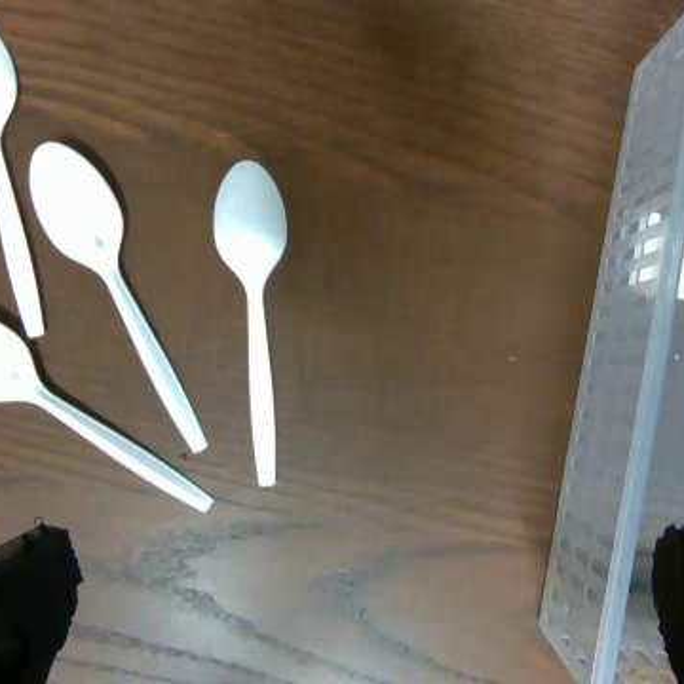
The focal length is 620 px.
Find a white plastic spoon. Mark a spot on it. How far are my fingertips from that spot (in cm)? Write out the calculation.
Where the fingertips would meet: at (351, 562), depth ≈ 9.5 cm
White plastic spoon: at (76, 206), depth ≈ 30.9 cm
Ahead = object depth - fingertip depth = 30.9 - 9.5 = 21.4 cm
Right of the fingertips ≈ -14.0 cm
Down from the fingertips ≈ -10.3 cm
Total distance = sqrt(ahead^2 + right^2 + down^2) = sqrt(21.4^2 + (-14.0)^2 + (-10.3)^2) = 27.6 cm
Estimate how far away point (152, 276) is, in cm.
31.7
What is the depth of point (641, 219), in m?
0.29
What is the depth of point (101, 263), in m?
0.31
